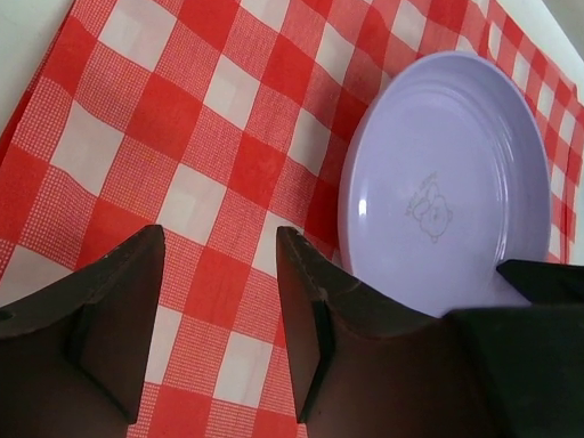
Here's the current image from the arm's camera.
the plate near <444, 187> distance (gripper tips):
8 inches
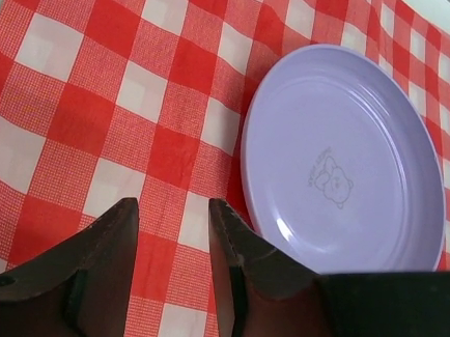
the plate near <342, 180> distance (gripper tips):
8 inches
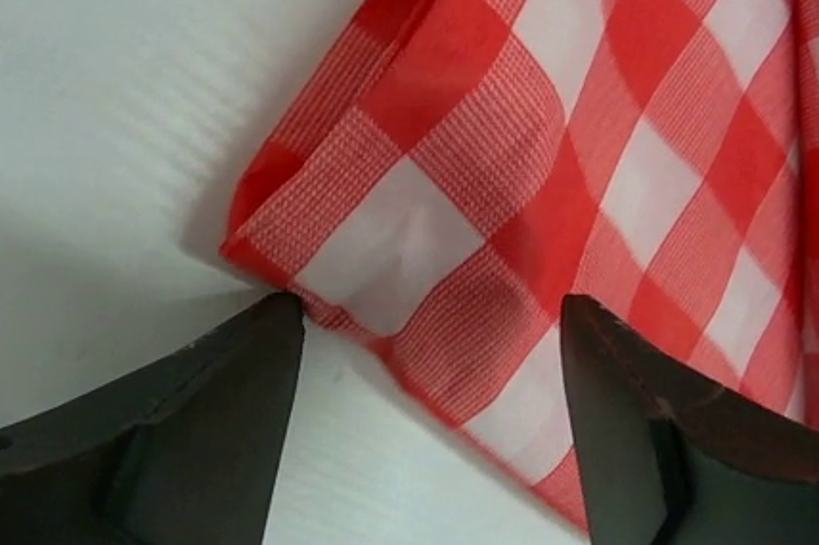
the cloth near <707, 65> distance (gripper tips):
4 inches
